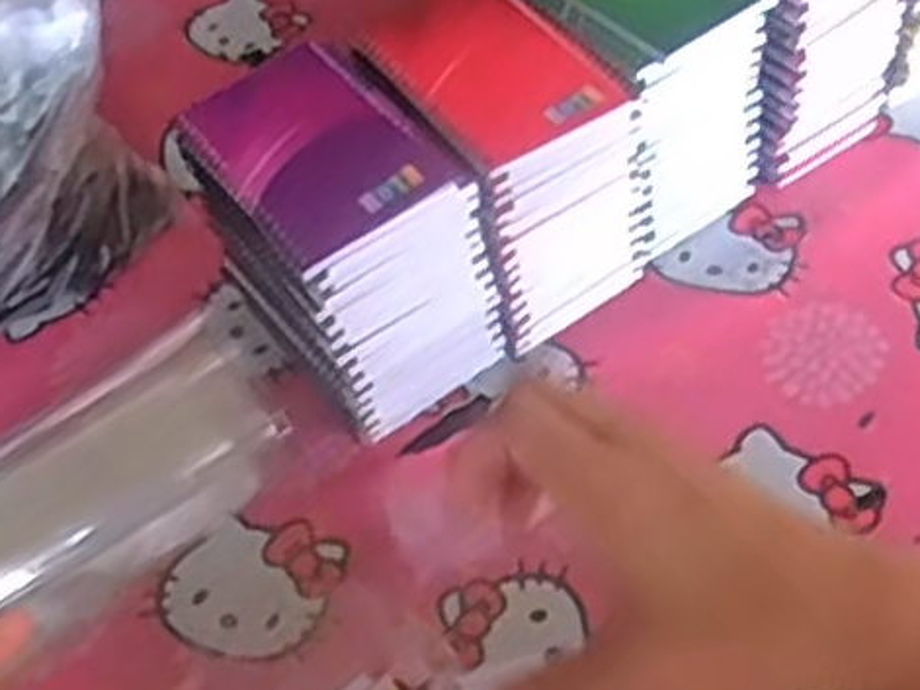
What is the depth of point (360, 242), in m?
0.614
